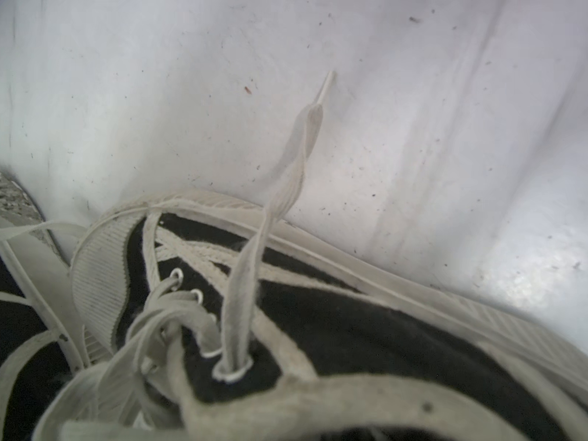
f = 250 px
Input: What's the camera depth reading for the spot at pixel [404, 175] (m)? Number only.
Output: 0.105
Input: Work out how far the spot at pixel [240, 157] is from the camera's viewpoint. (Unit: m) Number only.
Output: 0.125
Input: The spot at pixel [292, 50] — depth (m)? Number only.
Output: 0.112
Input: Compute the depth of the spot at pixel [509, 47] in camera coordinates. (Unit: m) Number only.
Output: 0.092
